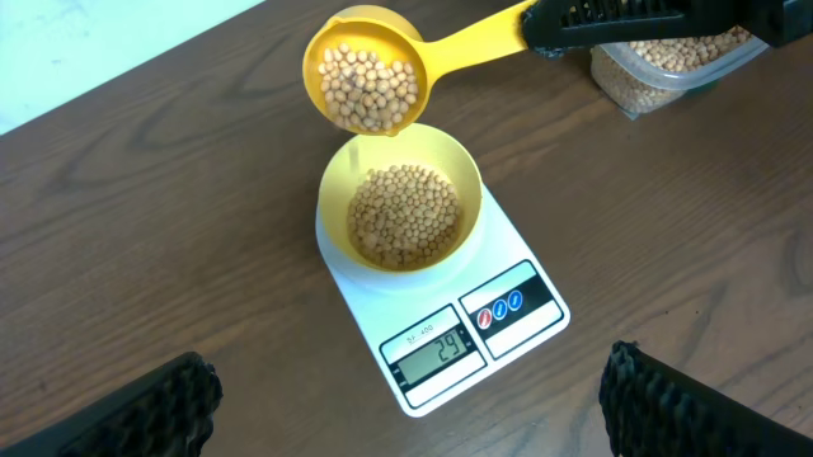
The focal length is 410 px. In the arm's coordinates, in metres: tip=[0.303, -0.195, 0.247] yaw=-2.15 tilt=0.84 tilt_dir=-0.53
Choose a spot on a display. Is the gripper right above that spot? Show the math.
Display: at (436, 349)
Where the gripper would land: (426, 390)
Gap right in the picture: about 0.008 m
Gap up in the picture: about 0.029 m
Picture right, in the arm's axes = (cos(yaw), sin(yaw)) = (cos(-2.15), sin(-2.15)) = (-0.547, -0.837)
Picture up, in the arm's axes = (-sin(yaw), cos(yaw)) = (0.837, -0.547)
Move = gap right * picture right + gap up * picture up = 0.008 * (-0.547, -0.837) + 0.029 * (0.837, -0.547) = (0.020, -0.023) m
New position = tip + move = (0.303, -0.195) + (0.020, -0.023) = (0.323, -0.218) m
Length of the move = sqrt(0.020^2 + (-0.023)^2) = 0.030 m
Lined up (within 0.02 m)? 0.030 >= 0.02, so no
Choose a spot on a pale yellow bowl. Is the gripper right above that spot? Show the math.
Pale yellow bowl: at (471, 182)
Where the gripper would land: (426, 390)
Gap right in the picture: about 0.036 m
Gap up in the picture: about 0.144 m
Picture right, in the arm's axes = (cos(yaw), sin(yaw)) = (cos(-2.15), sin(-2.15)) = (-0.547, -0.837)
Picture up, in the arm's axes = (-sin(yaw), cos(yaw)) = (0.837, -0.547)
Move = gap right * picture right + gap up * picture up = 0.036 * (-0.547, -0.837) + 0.144 * (0.837, -0.547) = (0.101, -0.109) m
New position = tip + move = (0.303, -0.195) + (0.101, -0.109) = (0.404, -0.304) m
Length of the move = sqrt(0.101^2 + (-0.109)^2) = 0.149 m
Lined up (within 0.02 m)? 0.149 >= 0.02, so no
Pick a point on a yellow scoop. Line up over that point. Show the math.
Yellow scoop: at (366, 70)
Where the gripper would land: (426, 390)
Gap right in the picture: about -0.025 m
Gap up in the picture: about 0.145 m
Picture right, in the arm's axes = (cos(yaw), sin(yaw)) = (cos(-2.15), sin(-2.15)) = (-0.547, -0.837)
Picture up, in the arm's axes = (-sin(yaw), cos(yaw)) = (0.837, -0.547)
Move = gap right * picture right + gap up * picture up = -0.025 * (-0.547, -0.837) + 0.145 * (0.837, -0.547) = (0.135, -0.058) m
New position = tip + move = (0.303, -0.195) + (0.135, -0.058) = (0.438, -0.253) m
Length of the move = sqrt(0.135^2 + (-0.058)^2) = 0.147 m
Lined up before the move (within 0.02 m)? 0.147 >= 0.02, so no
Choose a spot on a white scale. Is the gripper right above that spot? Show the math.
White scale: at (515, 260)
Where the gripper would land: (426, 390)
Gap right in the picture: about 0.074 m
Gap up in the picture: about 0.099 m
Picture right, in the arm's axes = (cos(yaw), sin(yaw)) = (cos(-2.15), sin(-2.15)) = (-0.547, -0.837)
Picture up, in the arm's axes = (-sin(yaw), cos(yaw)) = (0.837, -0.547)
Move = gap right * picture right + gap up * picture up = 0.074 * (-0.547, -0.837) + 0.099 * (0.837, -0.547) = (0.042, -0.116) m
New position = tip + move = (0.303, -0.195) + (0.042, -0.116) = (0.345, -0.311) m
Length of the move = sqrt(0.042^2 + (-0.116)^2) = 0.123 m
Lined up (within 0.02 m)? 0.123 >= 0.02, so no
